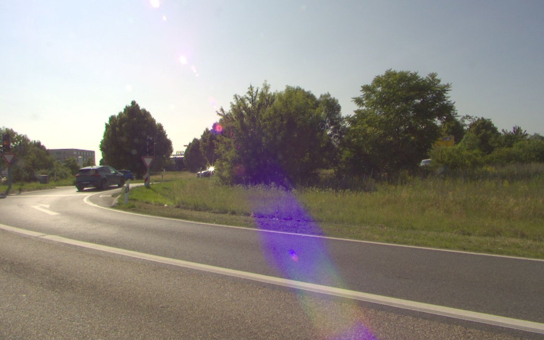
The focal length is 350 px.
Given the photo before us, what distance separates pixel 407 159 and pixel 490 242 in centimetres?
2433

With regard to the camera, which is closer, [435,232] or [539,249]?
[539,249]

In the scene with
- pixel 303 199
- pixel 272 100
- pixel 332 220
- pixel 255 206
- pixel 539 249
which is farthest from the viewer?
pixel 272 100

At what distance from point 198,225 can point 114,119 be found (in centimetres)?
4319

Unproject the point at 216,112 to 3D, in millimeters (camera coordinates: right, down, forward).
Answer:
(-4027, -4031, 25149)

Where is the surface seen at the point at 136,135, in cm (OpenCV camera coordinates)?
(-1802, -435, 4513)

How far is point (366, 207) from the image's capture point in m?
12.4

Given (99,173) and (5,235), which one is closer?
(5,235)

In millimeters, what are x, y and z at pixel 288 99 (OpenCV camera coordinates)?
(1074, -4387, 22592)

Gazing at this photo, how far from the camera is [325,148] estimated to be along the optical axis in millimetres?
29071

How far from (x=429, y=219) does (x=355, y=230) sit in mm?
2723

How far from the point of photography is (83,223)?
9.64 metres

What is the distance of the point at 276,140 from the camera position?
22.6 metres

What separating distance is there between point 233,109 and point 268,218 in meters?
14.5

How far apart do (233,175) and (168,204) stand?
8133mm

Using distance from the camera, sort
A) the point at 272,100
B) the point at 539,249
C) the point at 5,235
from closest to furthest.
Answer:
1. the point at 539,249
2. the point at 5,235
3. the point at 272,100

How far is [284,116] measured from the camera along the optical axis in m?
22.8

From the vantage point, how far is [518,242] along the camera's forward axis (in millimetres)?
7901

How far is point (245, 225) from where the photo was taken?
31.7 ft

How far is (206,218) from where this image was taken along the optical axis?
34.9 ft

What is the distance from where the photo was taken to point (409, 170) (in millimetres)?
31428

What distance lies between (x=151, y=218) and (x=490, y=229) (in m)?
9.44

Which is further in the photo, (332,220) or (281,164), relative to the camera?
(281,164)
